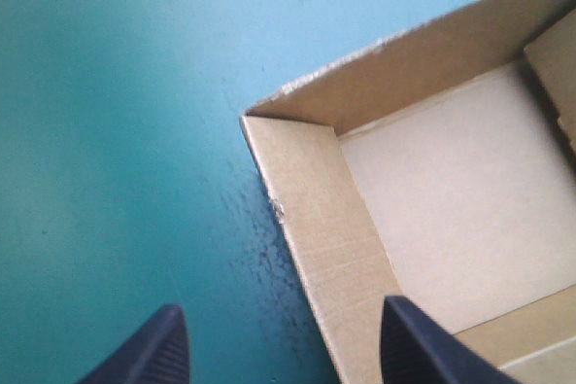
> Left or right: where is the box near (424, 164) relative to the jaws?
Right
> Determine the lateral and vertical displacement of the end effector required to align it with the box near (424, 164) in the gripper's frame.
4.7 in to the right / 1.3 in down
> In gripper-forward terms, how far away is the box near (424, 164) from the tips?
10.8 in
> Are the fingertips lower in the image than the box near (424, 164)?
Yes
